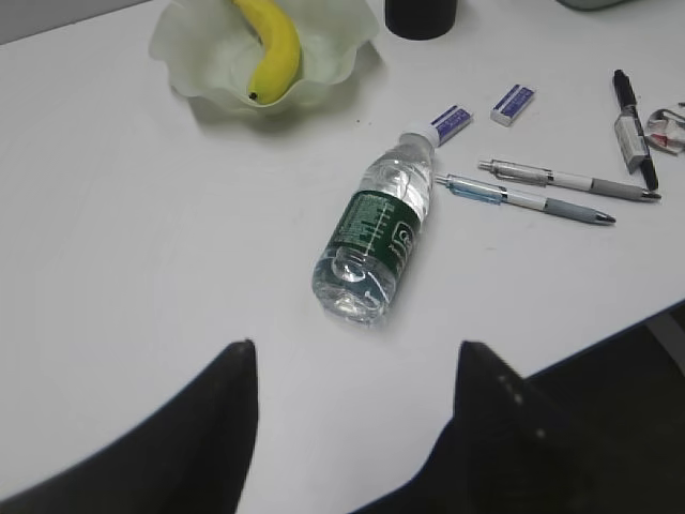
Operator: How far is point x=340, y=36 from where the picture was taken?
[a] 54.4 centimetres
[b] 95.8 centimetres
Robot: a
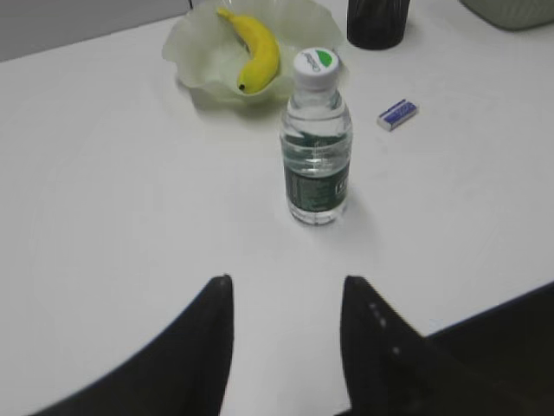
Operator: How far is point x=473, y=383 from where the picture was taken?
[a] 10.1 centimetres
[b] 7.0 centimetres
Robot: b
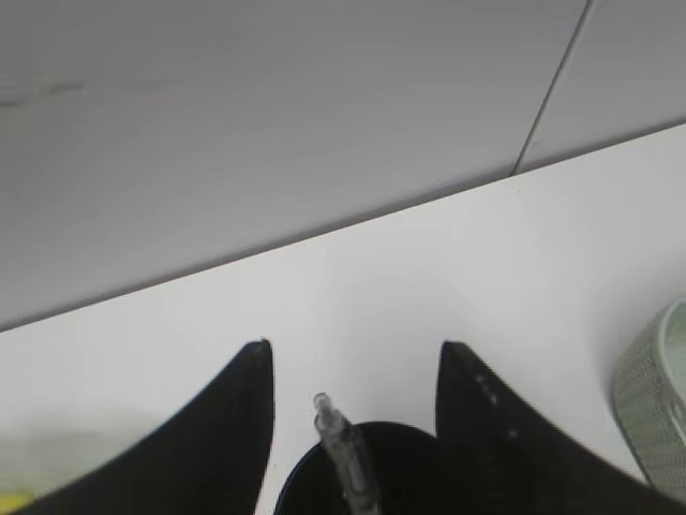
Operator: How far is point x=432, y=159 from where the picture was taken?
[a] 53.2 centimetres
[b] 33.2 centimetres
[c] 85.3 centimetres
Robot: b
